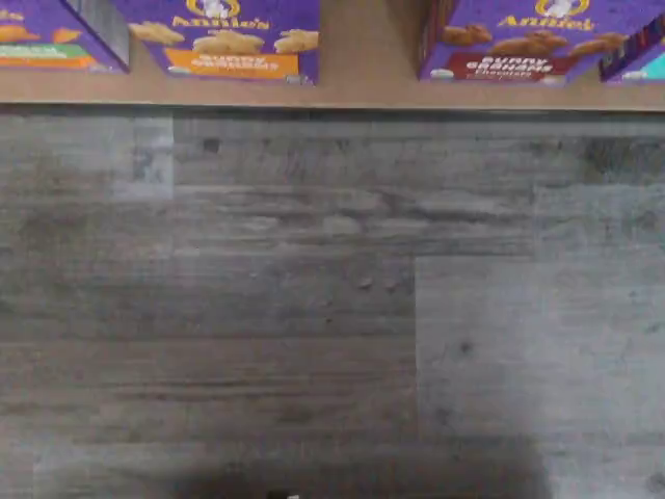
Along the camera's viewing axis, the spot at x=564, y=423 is 25.8 in out.
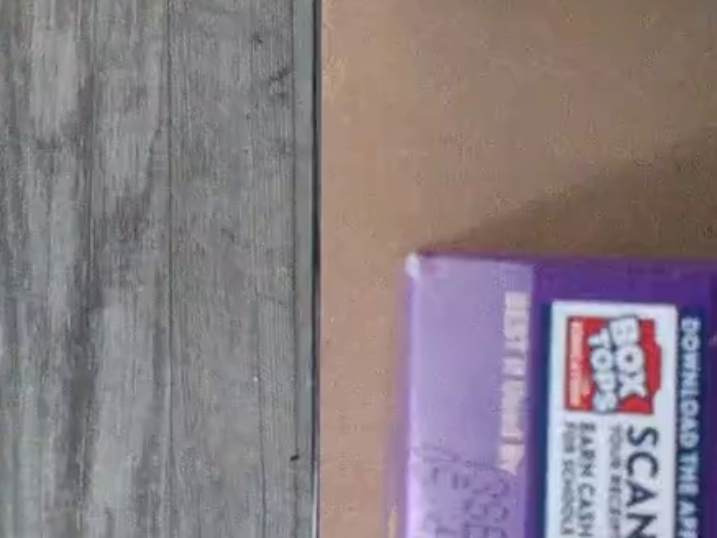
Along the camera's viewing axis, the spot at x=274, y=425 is 14.7 in out.
